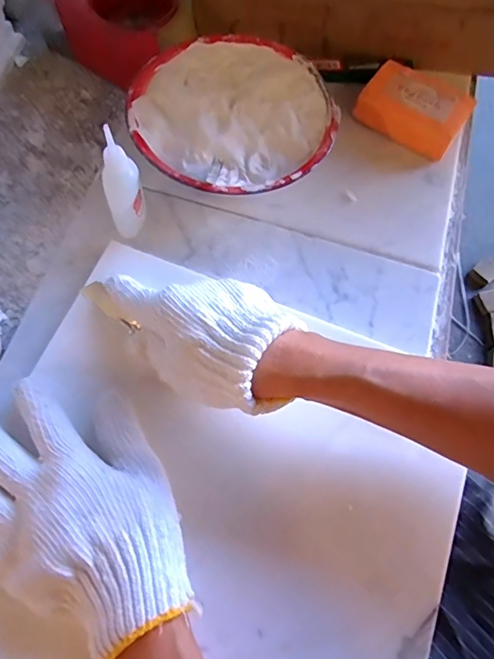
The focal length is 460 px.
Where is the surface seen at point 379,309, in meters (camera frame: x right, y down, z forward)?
(0.106, -0.016, 0.373)

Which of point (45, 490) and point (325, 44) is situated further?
point (325, 44)

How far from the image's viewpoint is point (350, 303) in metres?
0.373

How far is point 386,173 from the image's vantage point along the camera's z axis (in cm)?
43.0

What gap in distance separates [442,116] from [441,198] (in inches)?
2.79

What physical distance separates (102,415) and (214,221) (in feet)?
0.612

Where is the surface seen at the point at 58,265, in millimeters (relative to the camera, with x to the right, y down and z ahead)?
(-155, -52, 381)

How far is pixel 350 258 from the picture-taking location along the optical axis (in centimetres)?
38.7

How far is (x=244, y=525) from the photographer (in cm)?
29.8

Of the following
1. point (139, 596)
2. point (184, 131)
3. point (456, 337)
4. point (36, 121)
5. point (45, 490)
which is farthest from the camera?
point (456, 337)

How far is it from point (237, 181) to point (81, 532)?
0.865 feet

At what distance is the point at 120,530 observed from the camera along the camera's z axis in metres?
0.252

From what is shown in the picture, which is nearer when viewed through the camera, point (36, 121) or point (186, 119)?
point (186, 119)

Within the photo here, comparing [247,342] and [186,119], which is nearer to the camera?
[247,342]

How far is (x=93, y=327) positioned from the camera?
1.115ft

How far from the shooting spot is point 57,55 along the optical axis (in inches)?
18.65

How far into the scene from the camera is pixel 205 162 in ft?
1.192

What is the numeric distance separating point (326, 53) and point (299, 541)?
459mm

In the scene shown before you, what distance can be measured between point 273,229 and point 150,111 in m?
0.137

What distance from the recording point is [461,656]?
38.5cm

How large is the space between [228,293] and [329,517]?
0.159 meters

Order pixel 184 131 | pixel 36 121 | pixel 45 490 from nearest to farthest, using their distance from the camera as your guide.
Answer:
1. pixel 45 490
2. pixel 184 131
3. pixel 36 121

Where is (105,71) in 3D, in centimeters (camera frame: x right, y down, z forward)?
(-13.5, -24.7, 44.5)
